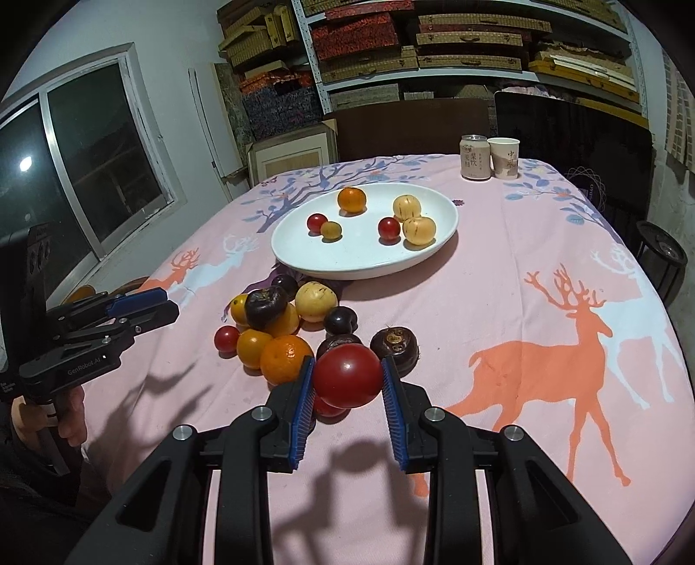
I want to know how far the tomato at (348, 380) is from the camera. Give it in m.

It's 0.11m away.

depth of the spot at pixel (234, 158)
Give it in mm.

That's 1515mm.

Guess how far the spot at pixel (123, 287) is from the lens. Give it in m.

Somewhere near 0.70m.

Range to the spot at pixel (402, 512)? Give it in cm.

Maybe 13cm.

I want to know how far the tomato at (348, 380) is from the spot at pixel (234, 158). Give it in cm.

I'd say 188cm.

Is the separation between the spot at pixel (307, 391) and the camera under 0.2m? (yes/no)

yes

